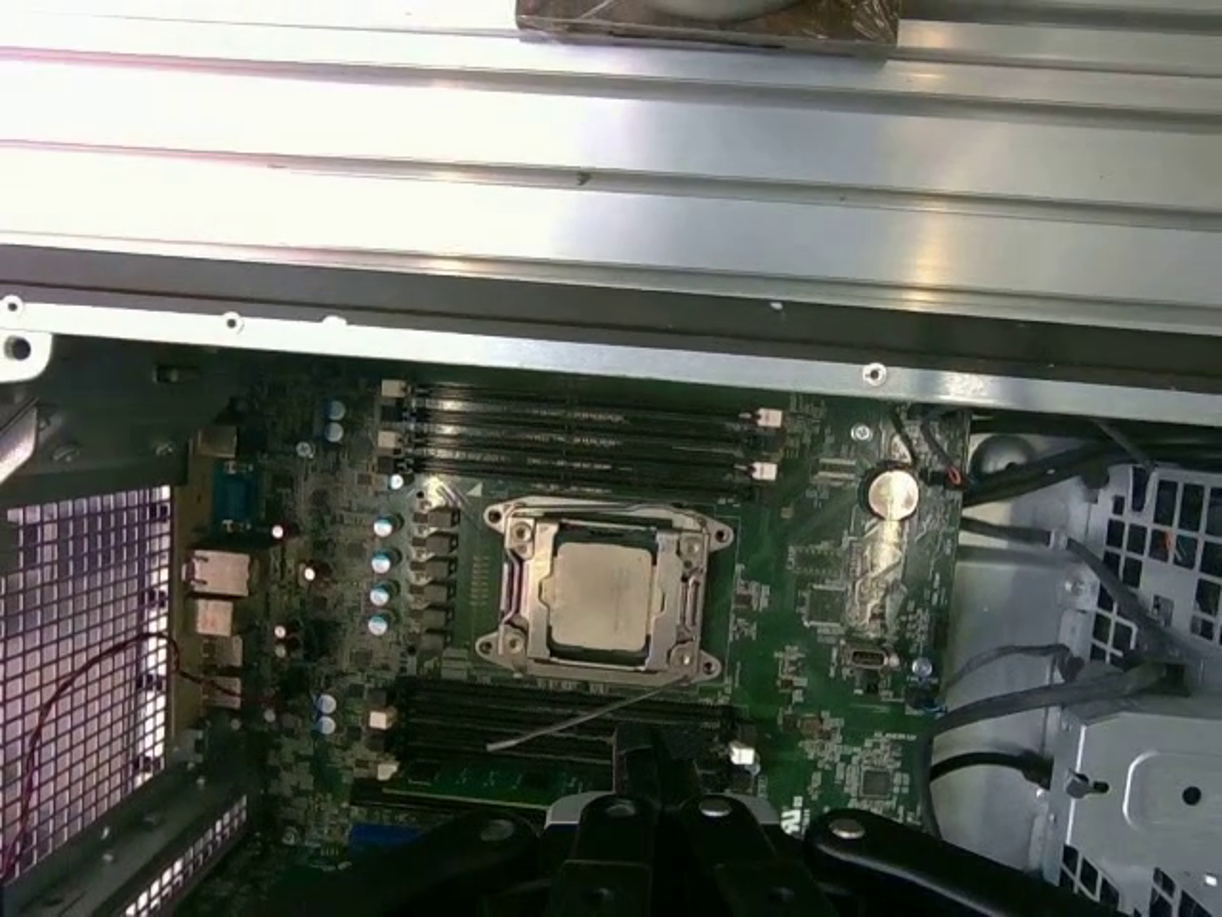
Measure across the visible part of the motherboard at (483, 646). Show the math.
True span ≈ 30.4 cm
Opposite edges: (198, 634), (940, 667)
Apparent span = √((940 − 198)² + (667 − 634)²) = 743 px
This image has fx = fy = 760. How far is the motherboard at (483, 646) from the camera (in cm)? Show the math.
Depth = focal length × true span ÷ apparent span = 760 × 30.4 ÷ 743 = 31.1 cm
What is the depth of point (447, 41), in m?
0.326
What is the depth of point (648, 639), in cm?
31.3
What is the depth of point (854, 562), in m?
0.314
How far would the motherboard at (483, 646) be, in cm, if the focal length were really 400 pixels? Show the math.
Depth = focal length × true span ÷ apparent span = 400 × 30.4 ÷ 743 = 16.4 cm
